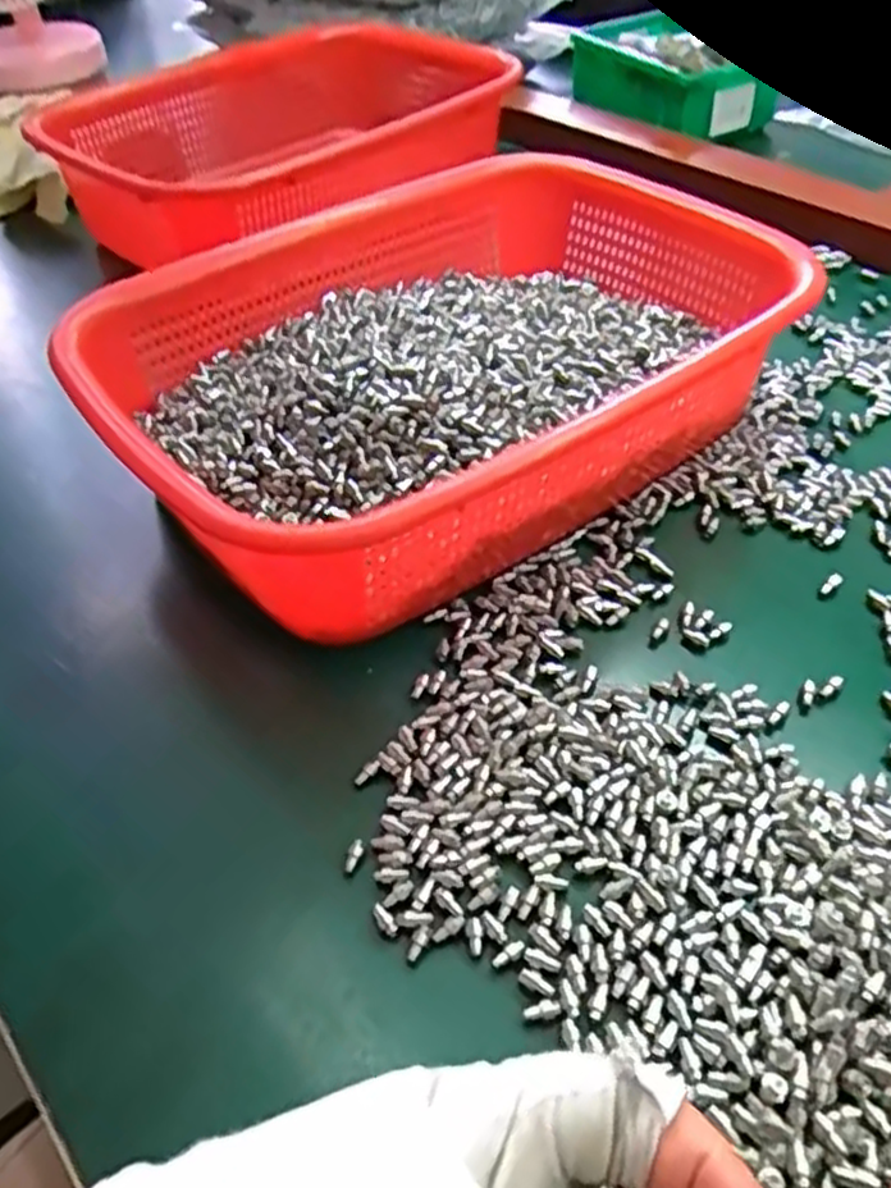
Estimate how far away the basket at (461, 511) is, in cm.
38.8
